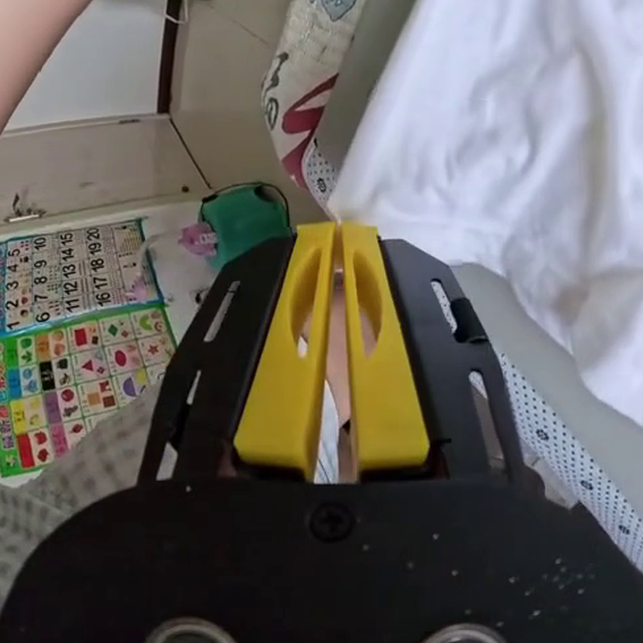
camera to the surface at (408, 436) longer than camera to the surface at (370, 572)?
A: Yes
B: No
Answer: A: Yes
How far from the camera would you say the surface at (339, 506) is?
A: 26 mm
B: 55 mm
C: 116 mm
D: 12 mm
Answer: B: 55 mm
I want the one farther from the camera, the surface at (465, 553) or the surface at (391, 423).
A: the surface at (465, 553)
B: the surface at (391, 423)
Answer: B: the surface at (391, 423)
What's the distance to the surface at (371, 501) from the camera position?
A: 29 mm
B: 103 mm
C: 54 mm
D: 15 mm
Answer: C: 54 mm
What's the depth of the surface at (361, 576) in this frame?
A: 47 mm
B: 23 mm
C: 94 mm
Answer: A: 47 mm
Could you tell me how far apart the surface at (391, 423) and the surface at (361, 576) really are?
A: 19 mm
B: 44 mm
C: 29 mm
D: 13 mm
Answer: C: 29 mm
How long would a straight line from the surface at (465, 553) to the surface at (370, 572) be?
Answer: 14 mm.
